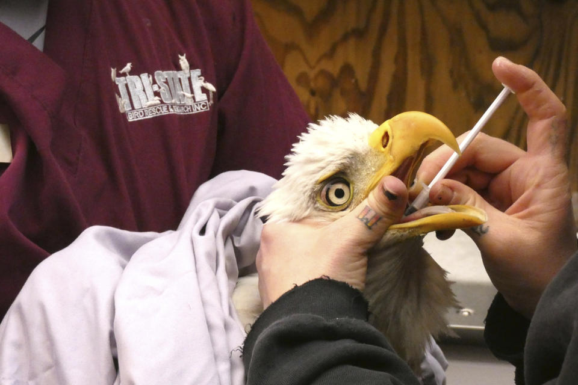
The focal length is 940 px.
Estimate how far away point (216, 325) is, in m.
0.576
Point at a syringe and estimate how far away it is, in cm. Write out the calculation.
Pixel: (454, 156)
Edges: (407, 214), (509, 88)
Size in pixels = √((509 − 407)² + (214 − 88)²) = 162 px
True size ≈ 10.5 cm
Depth = focal length × true size ÷ size in pixels = 940 × 10.5 ÷ 162 = 60.9 cm
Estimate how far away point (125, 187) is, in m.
0.698
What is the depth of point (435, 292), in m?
0.615
